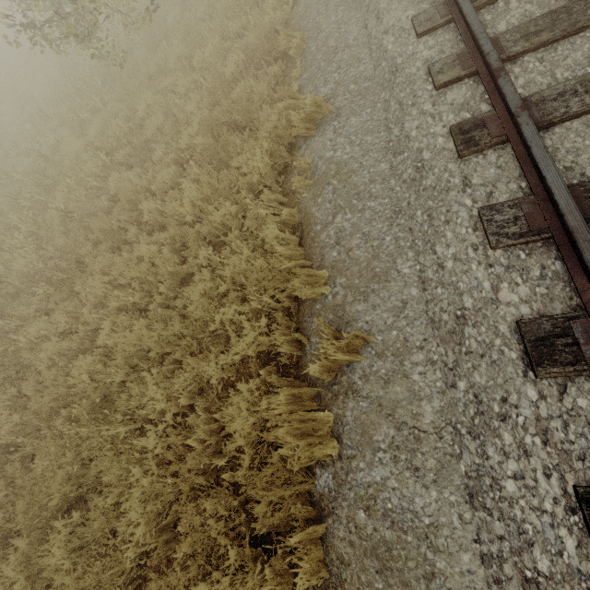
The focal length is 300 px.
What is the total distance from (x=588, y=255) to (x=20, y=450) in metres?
7.68

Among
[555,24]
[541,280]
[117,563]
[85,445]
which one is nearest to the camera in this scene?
[541,280]

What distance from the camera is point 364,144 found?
3654mm

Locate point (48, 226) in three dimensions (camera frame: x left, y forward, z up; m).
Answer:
(5.85, 7.00, 1.63)

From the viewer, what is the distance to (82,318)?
5137 millimetres

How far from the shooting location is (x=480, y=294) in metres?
2.37

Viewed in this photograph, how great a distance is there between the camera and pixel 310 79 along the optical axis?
4754mm

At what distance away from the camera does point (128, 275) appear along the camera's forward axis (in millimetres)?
4641

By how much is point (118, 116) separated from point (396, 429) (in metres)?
10.5

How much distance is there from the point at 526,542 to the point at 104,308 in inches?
244

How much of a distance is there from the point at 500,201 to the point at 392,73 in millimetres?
2415

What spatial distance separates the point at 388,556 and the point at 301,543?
0.74 meters

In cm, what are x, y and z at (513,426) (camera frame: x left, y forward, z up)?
(-148, 201, -89)

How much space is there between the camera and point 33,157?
347 inches

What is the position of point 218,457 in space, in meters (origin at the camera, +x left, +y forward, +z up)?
(0.88, 3.39, -1.87)

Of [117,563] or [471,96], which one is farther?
[117,563]

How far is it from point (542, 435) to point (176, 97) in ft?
29.1

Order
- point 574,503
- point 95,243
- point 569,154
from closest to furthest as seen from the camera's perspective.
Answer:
point 574,503 → point 569,154 → point 95,243

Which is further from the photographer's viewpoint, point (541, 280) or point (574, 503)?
point (541, 280)

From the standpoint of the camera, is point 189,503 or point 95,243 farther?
point 95,243

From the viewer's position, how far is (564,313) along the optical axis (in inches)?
80.9

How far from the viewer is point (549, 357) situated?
1999 mm

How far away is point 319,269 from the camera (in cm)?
339
